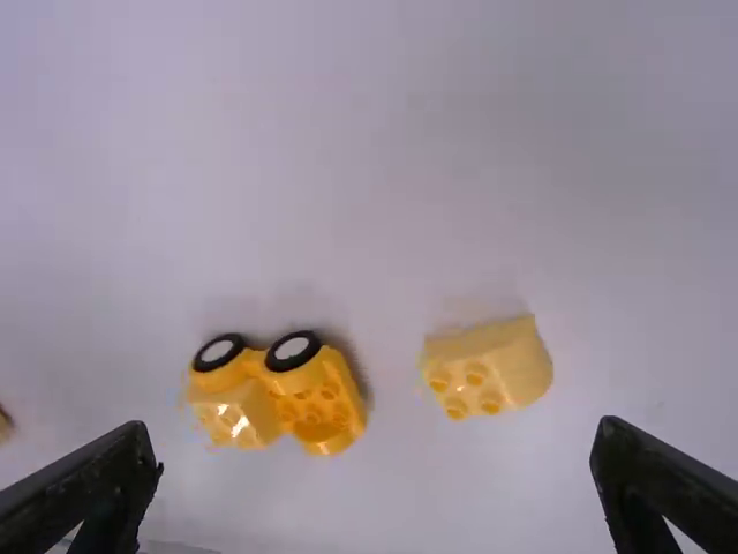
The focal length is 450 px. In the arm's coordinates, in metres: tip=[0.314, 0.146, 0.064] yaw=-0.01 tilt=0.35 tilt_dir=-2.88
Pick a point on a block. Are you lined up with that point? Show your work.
Block: pixel (486, 367)
Going straight down, the gripper lands at: (459, 246)
Error right in the image ~ 0.017 m
Error up in the image ~ -0.042 m
Image right, in the arm's axes = (cos(yaw), sin(yaw)) = (cos(-0.01), sin(-0.01)) = (1.000, -0.010)
Image up, in the arm's axes = (-sin(yaw), cos(yaw)) = (0.010, 1.000)
Move = error right * image right + error up * image up = 0.017 * (1.000, -0.010) + (-0.042) * (0.010, 1.000) = (0.017, -0.042) m
Goal = tip + move = (0.314, 0.146) + (0.017, -0.042) = (0.331, 0.104) m
Length of the move = sqrt(0.017**2 + (-0.042)**2) = 0.045 m
Lined up (within 0.02 m)? 0.045 >= 0.02, so no
